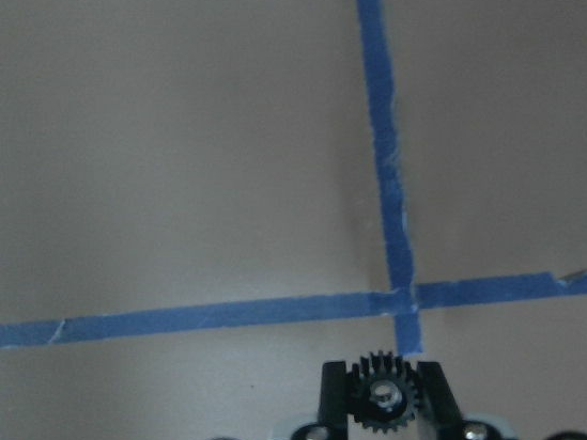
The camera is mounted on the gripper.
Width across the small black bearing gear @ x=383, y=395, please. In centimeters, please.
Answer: 1.9 cm
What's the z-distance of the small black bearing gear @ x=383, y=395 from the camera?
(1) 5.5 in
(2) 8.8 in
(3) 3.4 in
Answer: (1)
